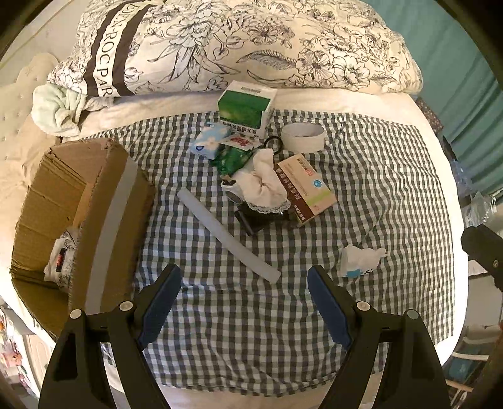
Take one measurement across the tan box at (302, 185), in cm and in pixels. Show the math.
True span ≈ 9.9 cm
Opposite edges: (285, 159), (320, 213)
Span in pixels = √((320 - 285)² + (213 - 159)²) = 64 px
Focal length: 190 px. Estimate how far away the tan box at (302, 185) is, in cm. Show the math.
Depth = focal length · true span / span in pixels = 190 · 9.9 / 64 = 29.4 cm
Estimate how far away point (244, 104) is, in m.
0.282
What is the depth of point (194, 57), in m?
0.293
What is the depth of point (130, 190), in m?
0.239
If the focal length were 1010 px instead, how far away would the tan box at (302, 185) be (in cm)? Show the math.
Depth = focal length · true span / span in pixels = 1010 · 9.9 / 64 = 156.2 cm
